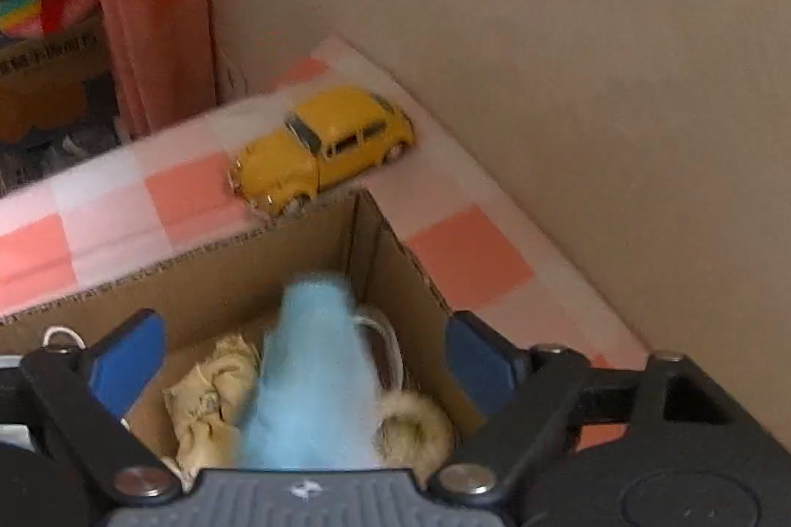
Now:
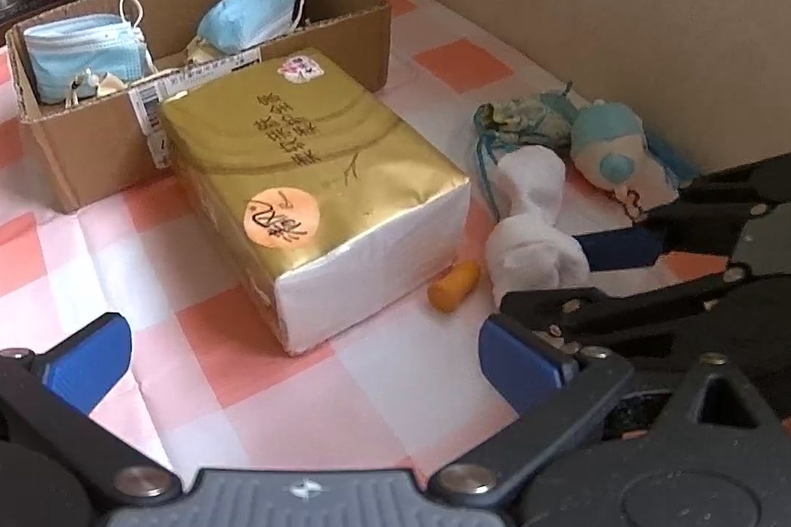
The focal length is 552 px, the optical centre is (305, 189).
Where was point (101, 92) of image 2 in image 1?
out of view
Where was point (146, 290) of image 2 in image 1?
out of view
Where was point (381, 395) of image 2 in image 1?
out of view
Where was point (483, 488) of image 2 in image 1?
on the gripper
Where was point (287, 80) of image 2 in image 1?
out of view
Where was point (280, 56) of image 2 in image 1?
out of view
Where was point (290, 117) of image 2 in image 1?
out of view
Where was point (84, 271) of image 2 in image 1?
out of view
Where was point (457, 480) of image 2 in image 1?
on the gripper
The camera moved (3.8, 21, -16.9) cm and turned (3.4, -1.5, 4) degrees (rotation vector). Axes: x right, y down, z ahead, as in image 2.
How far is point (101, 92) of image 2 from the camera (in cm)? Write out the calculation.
In image 1: out of view, so can't triangulate
Estimated depth ~ 31.3 cm
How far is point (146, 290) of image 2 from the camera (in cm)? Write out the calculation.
In image 1: out of view, so can't triangulate
Estimated depth ~ 26.3 cm
